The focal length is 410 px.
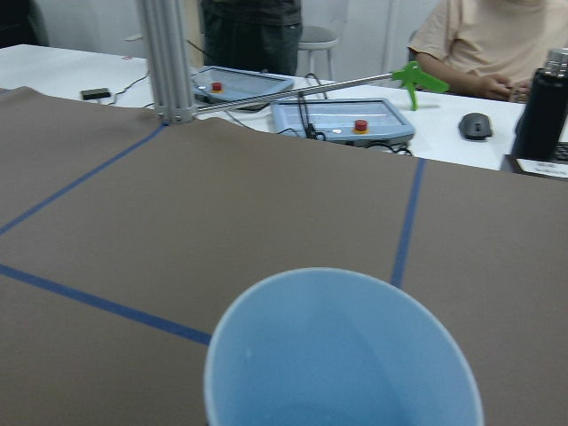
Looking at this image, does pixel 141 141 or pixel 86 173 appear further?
pixel 141 141

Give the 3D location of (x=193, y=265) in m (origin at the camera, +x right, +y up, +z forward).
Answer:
(-0.086, -0.052, 0.392)

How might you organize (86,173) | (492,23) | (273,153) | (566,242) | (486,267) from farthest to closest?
(492,23)
(273,153)
(86,173)
(566,242)
(486,267)

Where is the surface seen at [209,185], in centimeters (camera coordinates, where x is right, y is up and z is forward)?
(-9.6, 3.3, 52.1)

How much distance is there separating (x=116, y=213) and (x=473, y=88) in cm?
126.5

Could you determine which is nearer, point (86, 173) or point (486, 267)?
point (486, 267)

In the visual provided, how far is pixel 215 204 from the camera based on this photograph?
48.4 cm

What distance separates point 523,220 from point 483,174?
111mm

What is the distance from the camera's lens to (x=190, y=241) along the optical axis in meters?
0.424

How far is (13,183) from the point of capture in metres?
0.515

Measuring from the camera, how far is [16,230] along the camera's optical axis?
434 millimetres

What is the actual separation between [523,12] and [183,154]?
1312 mm

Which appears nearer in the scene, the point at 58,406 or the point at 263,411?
the point at 263,411

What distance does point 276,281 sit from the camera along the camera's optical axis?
176mm

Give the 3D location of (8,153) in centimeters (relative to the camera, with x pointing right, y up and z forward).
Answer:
(-39.7, 8.4, 58.7)

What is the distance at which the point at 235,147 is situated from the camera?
616 millimetres

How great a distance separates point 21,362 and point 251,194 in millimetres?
288

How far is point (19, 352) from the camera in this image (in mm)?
306

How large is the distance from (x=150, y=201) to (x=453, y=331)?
1.157 ft

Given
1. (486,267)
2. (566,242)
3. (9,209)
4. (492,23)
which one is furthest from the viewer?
(492,23)

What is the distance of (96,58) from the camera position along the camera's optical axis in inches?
53.26

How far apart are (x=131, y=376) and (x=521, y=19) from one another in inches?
61.46

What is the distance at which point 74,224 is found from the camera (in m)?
0.444
